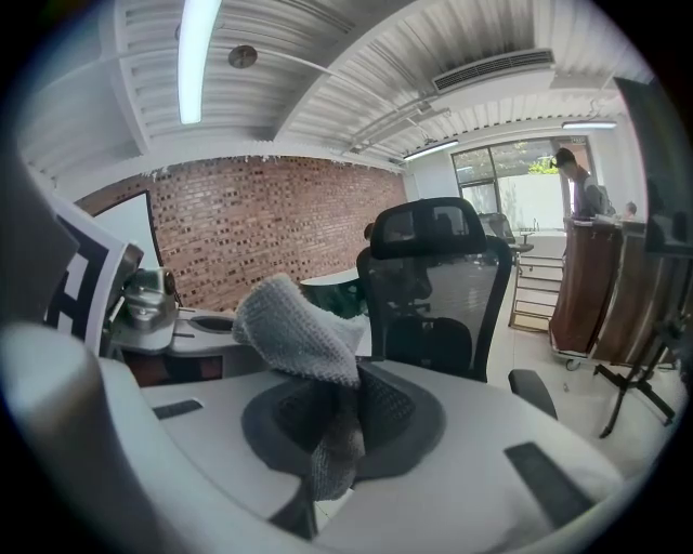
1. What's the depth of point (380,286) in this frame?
0.55 m.
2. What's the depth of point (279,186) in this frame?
1.86 m.
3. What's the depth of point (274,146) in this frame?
1.72 m.
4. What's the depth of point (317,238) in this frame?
2.31 m.
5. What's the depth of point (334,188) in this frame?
2.43 m.
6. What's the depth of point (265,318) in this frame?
0.08 m.
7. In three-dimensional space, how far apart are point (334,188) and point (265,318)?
2.73 m.
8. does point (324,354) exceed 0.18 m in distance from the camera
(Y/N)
N.
